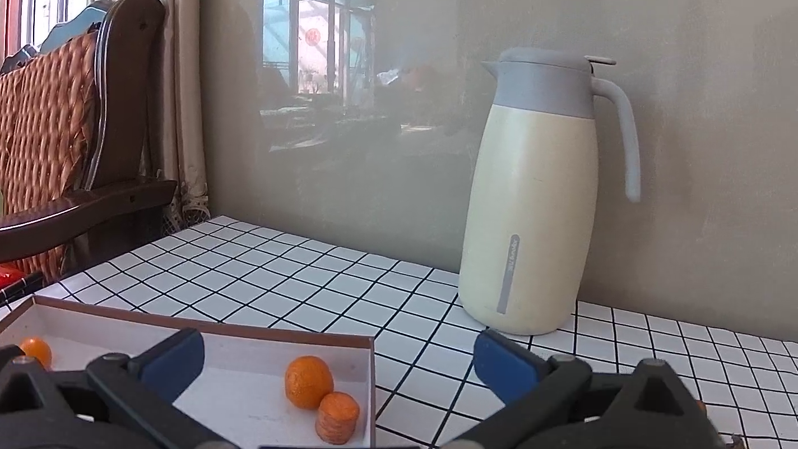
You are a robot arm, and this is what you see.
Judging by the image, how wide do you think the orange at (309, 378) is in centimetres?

3

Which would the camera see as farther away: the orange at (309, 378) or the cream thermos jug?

cream thermos jug

